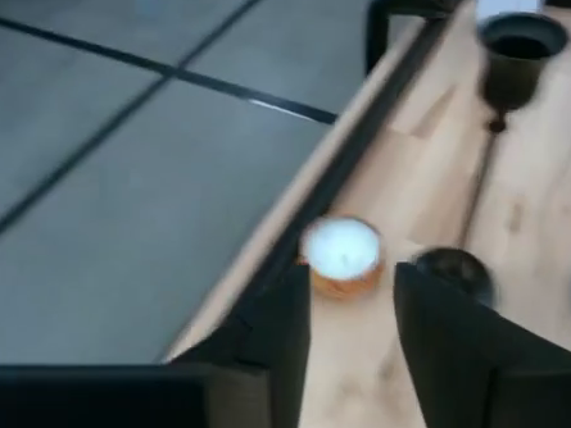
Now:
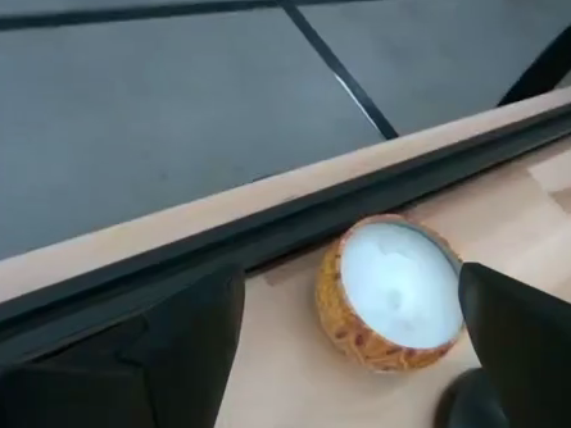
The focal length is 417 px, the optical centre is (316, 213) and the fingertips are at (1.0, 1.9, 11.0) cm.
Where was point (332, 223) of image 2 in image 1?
[294, 240]
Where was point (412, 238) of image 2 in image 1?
[337, 221]
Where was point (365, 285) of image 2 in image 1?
[326, 261]
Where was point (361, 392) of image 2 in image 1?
[359, 311]
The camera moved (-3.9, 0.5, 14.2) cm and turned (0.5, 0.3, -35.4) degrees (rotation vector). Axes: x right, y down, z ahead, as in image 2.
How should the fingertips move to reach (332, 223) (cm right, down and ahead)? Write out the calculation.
Same point in image 1: (294, 240)
Lens distortion: small
With the camera's turn undone = (294, 240) rotated by (-0.5, -0.3, 35.4) degrees = (279, 225)
Shift in x = 279 - 332 = -53 px
Pixels from centre = 279 - 316 = -37 px
Depth = (focal length * move right - pixels from centre * move ahead) / shift = (417 * (-3.9) - (-37) * 14.2) / (-53) = (-1626.3 - (-525.4)) / (-53) = -1100.9 / (-53) = 20.8 cm
Right of the camera = (x - centre x) * depth / focal length = (332 - 316) * 20.8 / 417 = 0.8 cm
Down from the camera = (y - centre y) * depth / focal length = (223 - 213) * 20.8 / 417 = 0.5 cm
Offset = (right, down, depth) - fingertips = (0.8, 0.5, 20.8) - (1.0, 1.9, 11.0) = (-0.2, -1.4, 9.8) cm
If I closed now, would that point be between the fingertips? no
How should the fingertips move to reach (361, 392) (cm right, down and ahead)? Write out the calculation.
Same point in image 1: (359, 311)
Lens distortion: small
With the camera's turn undone = (359, 311) rotated by (-0.5, -0.3, 35.4) degrees = (291, 321)
Shift in y = 321 - 392 = -71 px
Pixels from centre = 321 - 213 = 108 px
Depth = (focal length * move down - pixels from centre * move ahead) / shift = (417 * 0.5 - 108 * 14.2) / (-71) = (208.5 - 1533.6) / (-71) = -1325.1 / (-71) = 18.7 cm
Right of the camera = (x - centre x) * depth / focal length = (361 - 316) * 18.7 / 417 = 2.0 cm
Down from the camera = (y - centre y) * depth / focal length = (392 - 213) * 18.7 / 417 = 8.0 cm
Offset = (right, down, depth) - fingertips = (2.0, 8.0, 18.7) - (1.0, 1.9, 11.0) = (1.0, 6.1, 7.7) cm
If I closed now, would that point be between the fingertips? no
